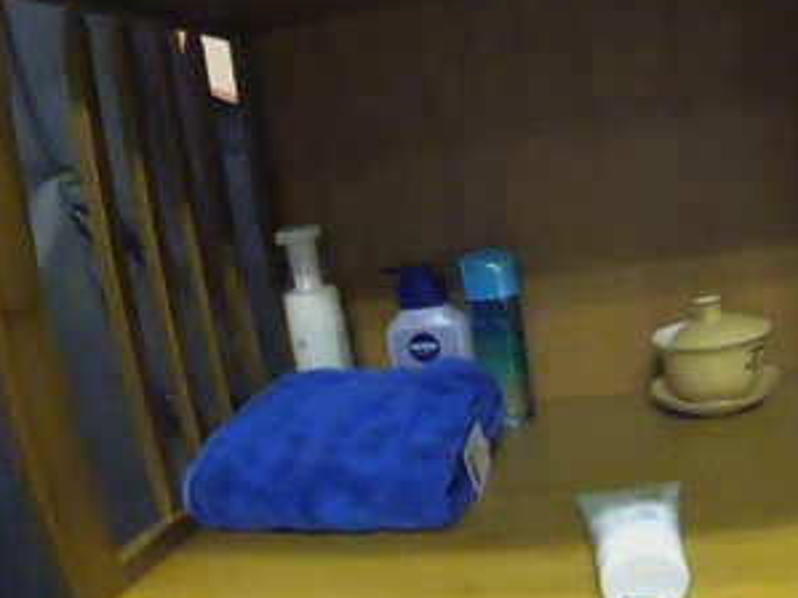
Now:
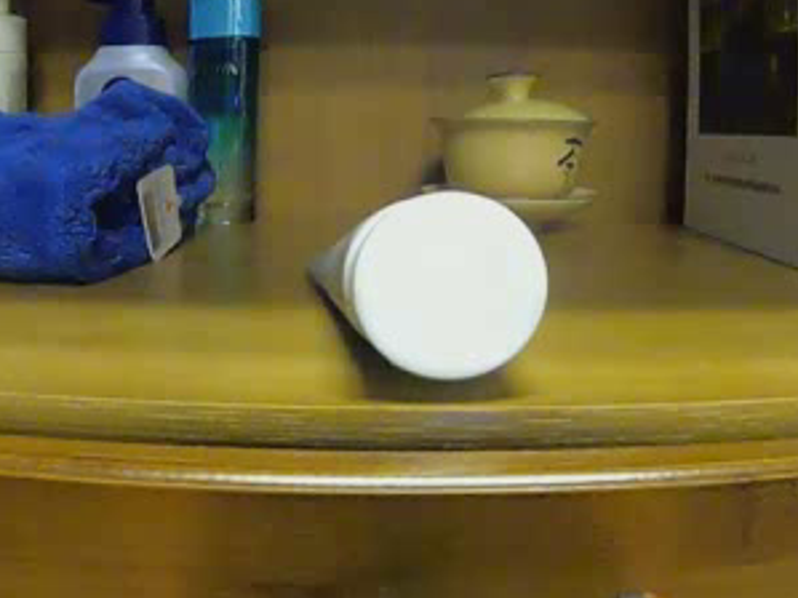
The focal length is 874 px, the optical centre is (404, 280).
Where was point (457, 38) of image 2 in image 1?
[662, 255]
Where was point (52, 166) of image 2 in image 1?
[416, 471]
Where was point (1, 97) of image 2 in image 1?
[335, 355]
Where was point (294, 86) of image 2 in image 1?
[548, 309]
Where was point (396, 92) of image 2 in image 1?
[623, 302]
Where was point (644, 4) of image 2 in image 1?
out of view
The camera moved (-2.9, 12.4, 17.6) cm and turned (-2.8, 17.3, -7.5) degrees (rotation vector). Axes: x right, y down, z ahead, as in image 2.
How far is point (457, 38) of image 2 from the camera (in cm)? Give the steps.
In image 1: (662, 255)
Lens distortion: too large to triangulate
Depth by eye ≈ 51.2 cm
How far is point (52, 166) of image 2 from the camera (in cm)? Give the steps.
In image 1: (416, 471)
Lens distortion: too large to triangulate
Depth by eye ≈ 27.2 cm
